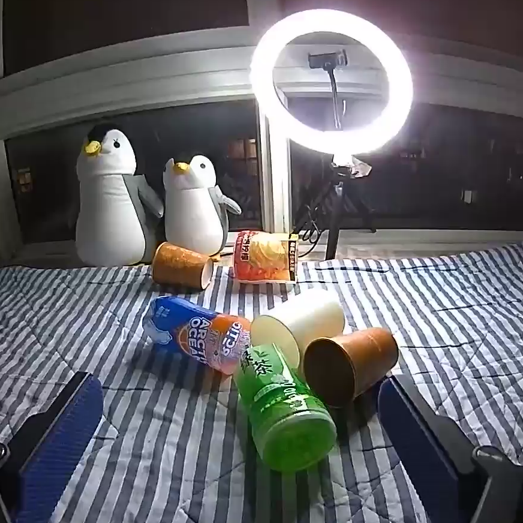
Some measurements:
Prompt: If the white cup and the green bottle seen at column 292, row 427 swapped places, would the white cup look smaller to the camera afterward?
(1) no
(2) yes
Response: (1) no

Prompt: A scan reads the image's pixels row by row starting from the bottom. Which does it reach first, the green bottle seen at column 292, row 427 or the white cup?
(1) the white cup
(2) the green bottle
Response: (2) the green bottle

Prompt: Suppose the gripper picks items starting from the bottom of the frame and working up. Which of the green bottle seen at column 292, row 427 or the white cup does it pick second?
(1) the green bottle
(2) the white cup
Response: (2) the white cup

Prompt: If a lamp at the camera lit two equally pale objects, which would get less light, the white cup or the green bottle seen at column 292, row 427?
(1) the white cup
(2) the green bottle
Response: (1) the white cup

